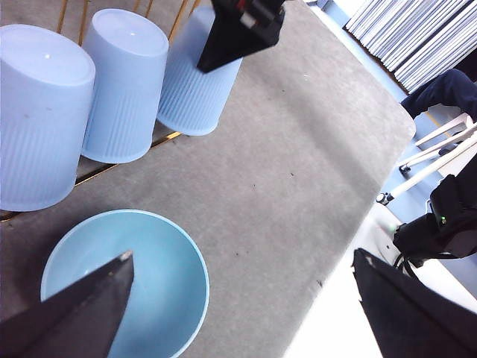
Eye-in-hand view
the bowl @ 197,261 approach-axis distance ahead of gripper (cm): 14
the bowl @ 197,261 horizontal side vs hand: left
